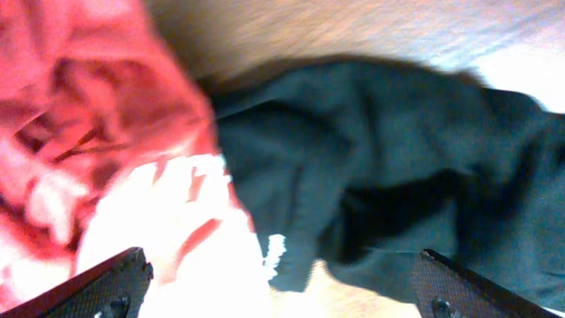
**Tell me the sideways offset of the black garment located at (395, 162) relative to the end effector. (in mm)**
right 75 mm

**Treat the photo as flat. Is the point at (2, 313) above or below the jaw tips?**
below

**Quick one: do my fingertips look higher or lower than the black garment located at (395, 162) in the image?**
lower

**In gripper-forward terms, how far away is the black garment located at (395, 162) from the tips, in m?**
about 0.098 m

